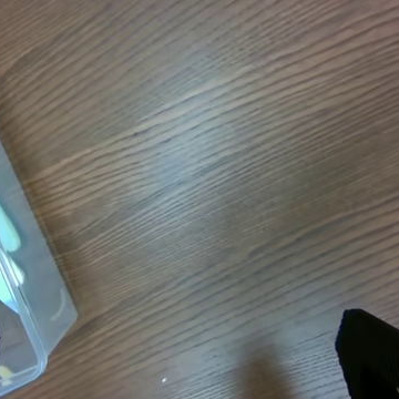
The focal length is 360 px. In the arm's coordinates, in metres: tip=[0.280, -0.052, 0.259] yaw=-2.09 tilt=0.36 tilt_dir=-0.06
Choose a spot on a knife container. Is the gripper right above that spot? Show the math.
Knife container: at (37, 282)
Going straight down, the gripper lands at: (208, 205)
Error right in the picture ≈ -0.178 m
Error up in the picture ≈ -0.084 m
Picture right, in the arm's axes = (cos(yaw), sin(yaw)) = (cos(-2.09), sin(-2.09)) = (-0.496, -0.868)
Picture up, in the arm's axes = (-sin(yaw), cos(yaw)) = (0.868, -0.496)
Move = error right × picture right + error up × picture up = -0.178 × (-0.496, -0.868) + (-0.084) × (0.868, -0.496) = (0.015, 0.196) m
New position = tip + move = (0.280, -0.052) + (0.015, 0.196) = (0.295, 0.144) m
Distance to move = √(0.015² + 0.196²) = 0.197 m
Lined up (within 0.02 m)? 0.197 ≥ 0.02, so no
